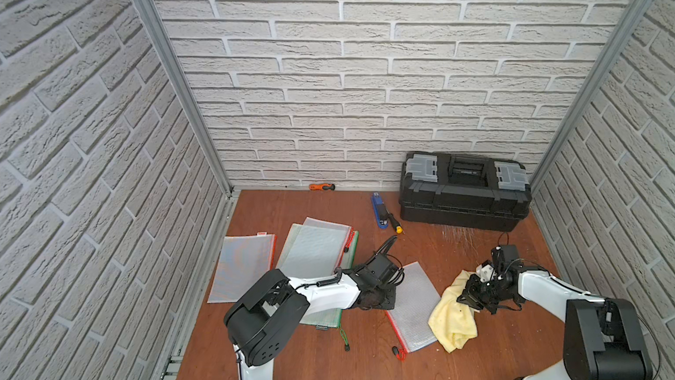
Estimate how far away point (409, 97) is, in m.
0.982
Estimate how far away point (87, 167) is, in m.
0.624
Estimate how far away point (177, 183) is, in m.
0.941
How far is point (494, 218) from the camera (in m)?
1.021
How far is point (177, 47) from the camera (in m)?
0.865
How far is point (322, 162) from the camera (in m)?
1.181
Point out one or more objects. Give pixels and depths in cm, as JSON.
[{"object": "black plastic toolbox", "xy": [437, 188], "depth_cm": 100.3}, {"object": "blue utility knife", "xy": [380, 209], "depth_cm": 115.8}, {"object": "orange black tool", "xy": [312, 187], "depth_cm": 123.7}, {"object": "yellow black screwdriver", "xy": [398, 227], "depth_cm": 109.3}]
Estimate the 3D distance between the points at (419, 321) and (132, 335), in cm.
72.7
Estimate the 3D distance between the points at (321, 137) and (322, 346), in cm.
67.1
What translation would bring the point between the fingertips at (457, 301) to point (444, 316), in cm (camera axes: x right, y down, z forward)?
-4.3, 3.9, -1.5
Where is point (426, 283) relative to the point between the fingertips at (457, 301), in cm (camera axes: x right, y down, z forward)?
-7.9, -4.1, 6.7
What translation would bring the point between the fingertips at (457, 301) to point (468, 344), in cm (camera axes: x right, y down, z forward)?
1.3, 10.2, -5.5
